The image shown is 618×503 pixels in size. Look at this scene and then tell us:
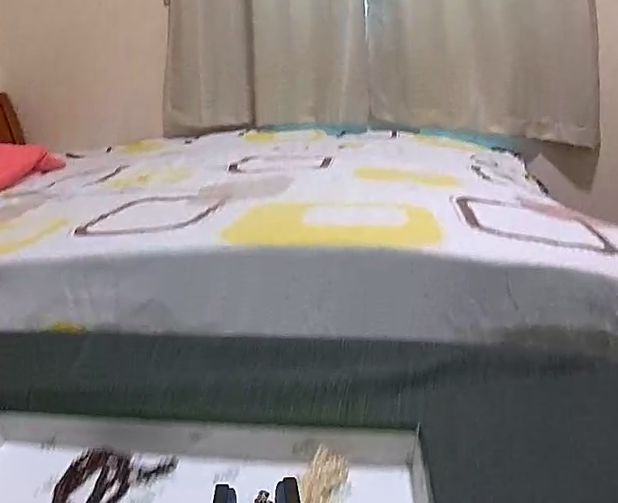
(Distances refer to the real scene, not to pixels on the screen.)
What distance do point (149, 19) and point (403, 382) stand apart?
1.96 metres

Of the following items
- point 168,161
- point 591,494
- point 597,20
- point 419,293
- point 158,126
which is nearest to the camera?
point 591,494

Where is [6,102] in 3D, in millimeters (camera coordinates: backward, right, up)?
(-2008, -1390, 806)

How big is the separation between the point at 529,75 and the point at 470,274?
149.7 centimetres

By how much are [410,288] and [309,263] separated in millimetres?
107

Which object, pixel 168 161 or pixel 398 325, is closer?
pixel 398 325

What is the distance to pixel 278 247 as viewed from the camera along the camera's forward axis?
0.53 metres

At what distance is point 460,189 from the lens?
85.4cm

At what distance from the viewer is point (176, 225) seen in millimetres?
665

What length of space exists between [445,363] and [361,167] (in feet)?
2.21

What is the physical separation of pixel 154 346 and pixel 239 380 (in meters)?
0.12

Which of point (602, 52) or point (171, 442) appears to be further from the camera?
point (602, 52)

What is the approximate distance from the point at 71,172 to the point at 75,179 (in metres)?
0.19

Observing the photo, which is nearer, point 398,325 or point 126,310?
point 398,325

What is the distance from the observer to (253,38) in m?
1.76

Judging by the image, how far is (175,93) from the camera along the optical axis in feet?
6.24

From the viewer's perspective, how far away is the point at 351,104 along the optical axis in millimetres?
1789

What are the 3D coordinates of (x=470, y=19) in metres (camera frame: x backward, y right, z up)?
(-1.611, 0.591, 0.874)

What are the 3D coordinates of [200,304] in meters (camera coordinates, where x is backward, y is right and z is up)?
(-0.541, -0.120, -0.057)

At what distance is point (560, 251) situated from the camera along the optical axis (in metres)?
0.53

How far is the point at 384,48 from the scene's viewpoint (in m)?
1.73

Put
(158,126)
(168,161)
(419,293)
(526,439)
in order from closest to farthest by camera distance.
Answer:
(526,439)
(419,293)
(168,161)
(158,126)

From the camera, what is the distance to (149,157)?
59.72 inches
